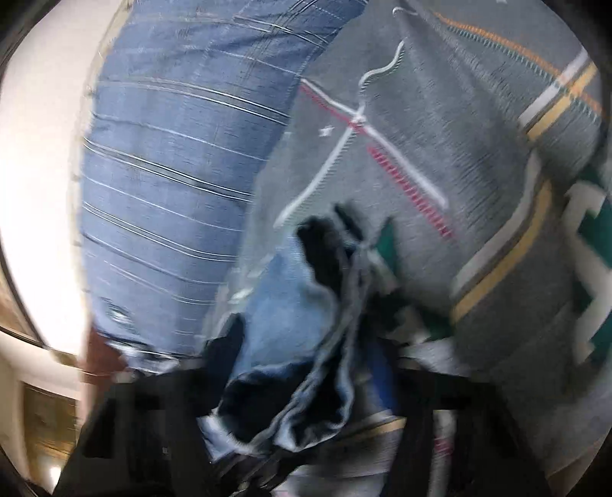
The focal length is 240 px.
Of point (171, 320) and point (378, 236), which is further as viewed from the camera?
point (171, 320)

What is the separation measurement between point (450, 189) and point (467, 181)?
0.011 meters

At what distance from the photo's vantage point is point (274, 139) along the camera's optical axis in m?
0.312

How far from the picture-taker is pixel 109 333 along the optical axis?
59.2 centimetres

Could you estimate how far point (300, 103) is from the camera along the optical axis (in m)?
0.231

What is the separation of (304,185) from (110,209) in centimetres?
40.5

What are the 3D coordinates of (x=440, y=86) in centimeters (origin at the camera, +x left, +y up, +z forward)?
(-8.7, 10.7, 9.9)

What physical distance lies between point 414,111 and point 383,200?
0.067m

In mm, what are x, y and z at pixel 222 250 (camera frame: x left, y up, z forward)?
(149, 11, 431)

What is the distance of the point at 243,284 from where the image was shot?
31.1 cm

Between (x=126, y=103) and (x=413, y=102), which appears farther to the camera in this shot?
(x=126, y=103)

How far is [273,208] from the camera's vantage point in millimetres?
262

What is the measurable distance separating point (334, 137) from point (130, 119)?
0.335m

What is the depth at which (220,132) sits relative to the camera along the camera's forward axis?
0.965 ft

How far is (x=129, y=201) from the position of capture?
13.54 inches

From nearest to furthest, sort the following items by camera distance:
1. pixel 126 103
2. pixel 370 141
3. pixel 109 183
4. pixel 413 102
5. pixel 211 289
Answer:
pixel 413 102
pixel 370 141
pixel 126 103
pixel 109 183
pixel 211 289

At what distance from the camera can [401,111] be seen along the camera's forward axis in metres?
0.129
